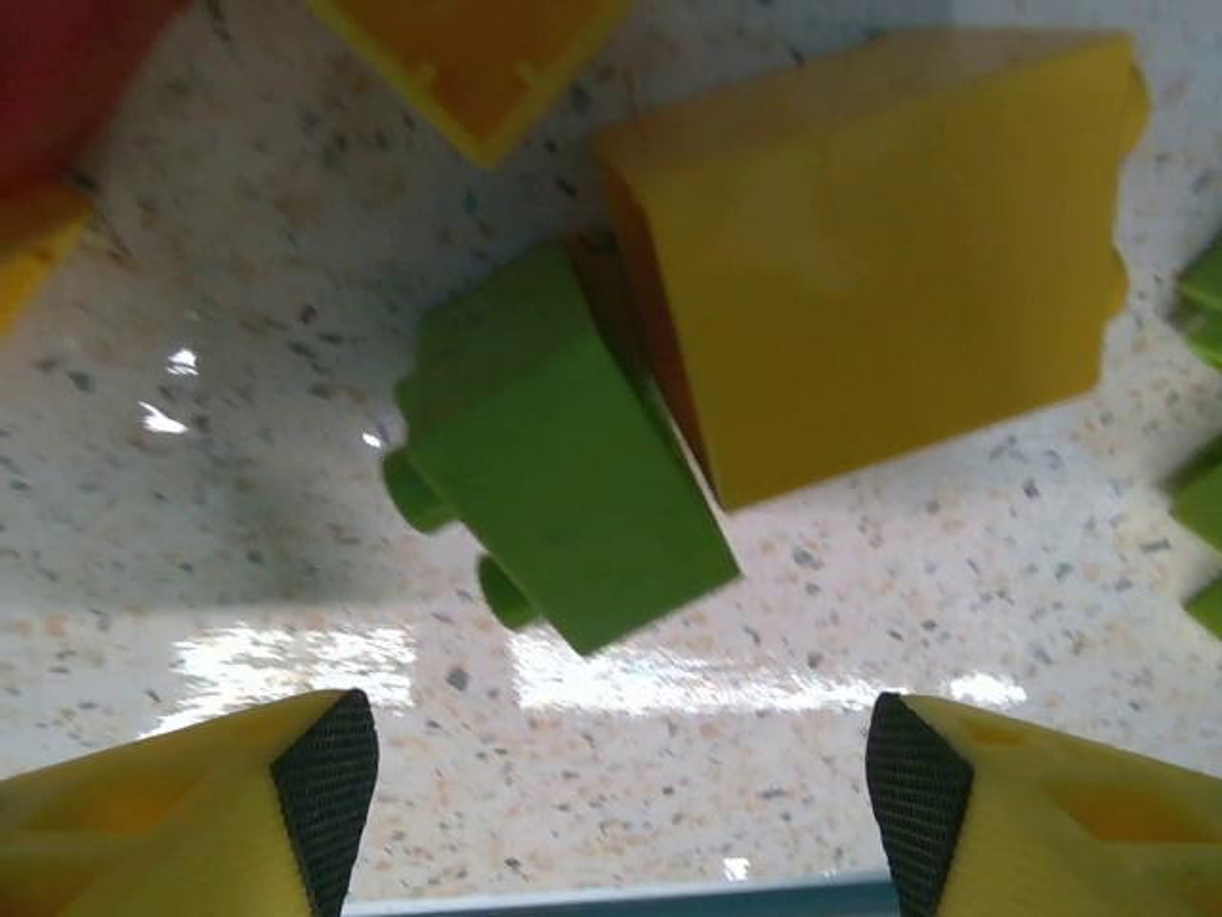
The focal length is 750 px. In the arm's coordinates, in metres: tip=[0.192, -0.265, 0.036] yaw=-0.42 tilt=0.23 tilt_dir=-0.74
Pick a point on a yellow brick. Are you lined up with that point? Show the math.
Yellow brick: at (881, 266)
Spot straight below the gripper: (586, 596)
Gap right in the picture ≈ 0.021 m
Gap up in the picture ≈ 0.060 m
Picture right, in the arm's axes = (cos(yaw), sin(yaw)) = (cos(-0.42), sin(-0.42)) = (0.913, -0.408)
Picture up, in the arm's axes = (-sin(yaw), cos(yaw)) = (0.408, 0.913)
Move = gap right × picture right + gap up × picture up = 0.021 × (0.913, -0.408) + 0.060 × (0.408, 0.913) = (0.044, 0.046) m
New position = tip + move = (0.192, -0.265) + (0.044, 0.046) = (0.236, -0.219) m
Length of the move = √(0.044² + 0.046²) = 0.064 m
Lined up (within 0.02 m)? 0.064 ≥ 0.02, so no
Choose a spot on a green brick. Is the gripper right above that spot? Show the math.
Green brick: at (564, 488)
Spot straight below the gripper: (586, 596)
Gap right in the picture ≈ -0.006 m
Gap up in the picture ≈ 0.041 m
Picture right, in the arm's axes = (cos(yaw), sin(yaw)) = (cos(-0.42), sin(-0.42)) = (0.913, -0.408)
Picture up, in the arm's axes = (-sin(yaw), cos(yaw)) = (0.408, 0.913)
Move = gap right × picture right + gap up × picture up = -0.006 × (0.913, -0.408) + 0.041 × (0.408, 0.913) = (0.011, 0.040) m
New position = tip + move = (0.192, -0.265) + (0.011, 0.040) = (0.203, -0.225) m
Length of the move = √(0.011² + 0.040²) = 0.041 m
Lined up (within 0.02 m)? 0.041 ≥ 0.02, so no
